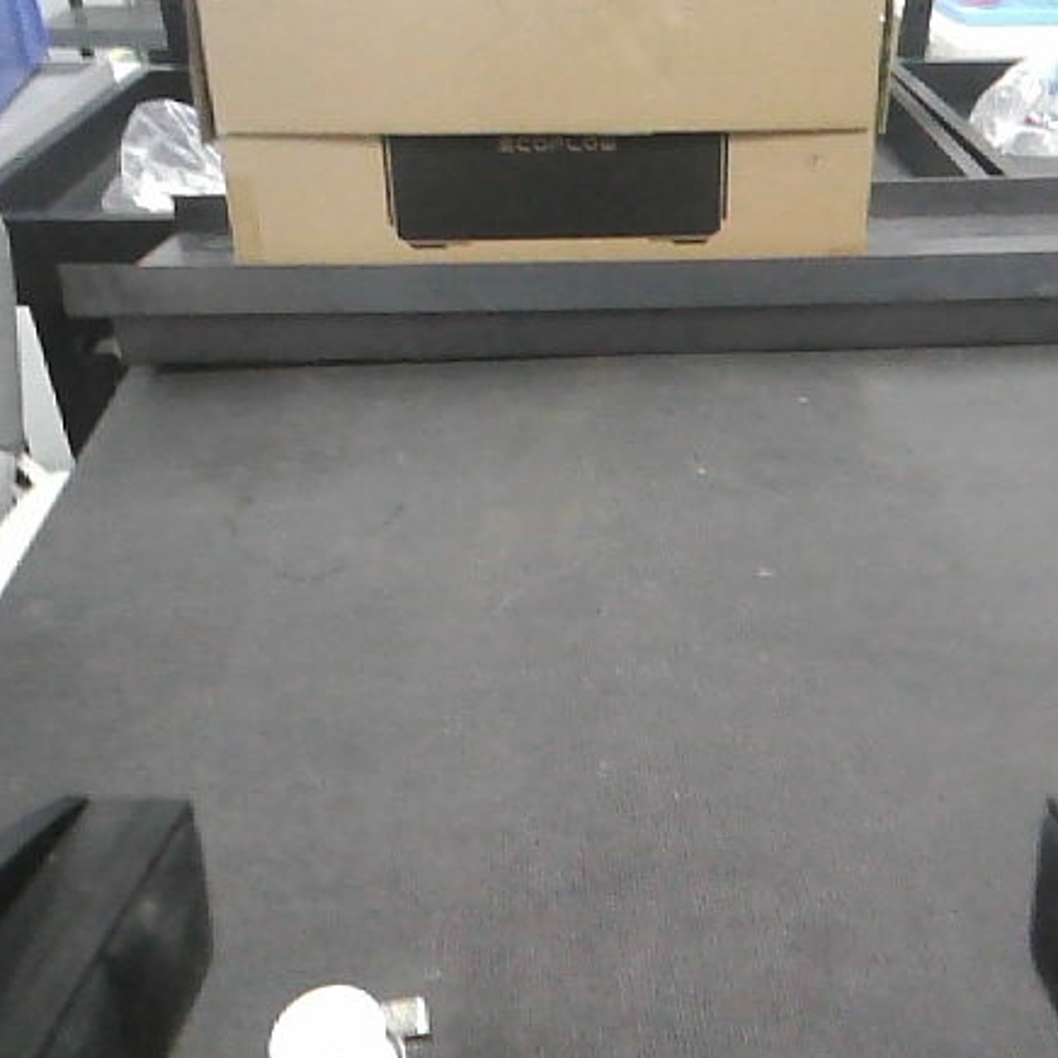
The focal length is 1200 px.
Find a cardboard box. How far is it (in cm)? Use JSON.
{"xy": [396, 129], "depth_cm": 82.7}
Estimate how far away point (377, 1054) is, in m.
0.34
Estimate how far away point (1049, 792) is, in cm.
54.5
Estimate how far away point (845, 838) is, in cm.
52.1
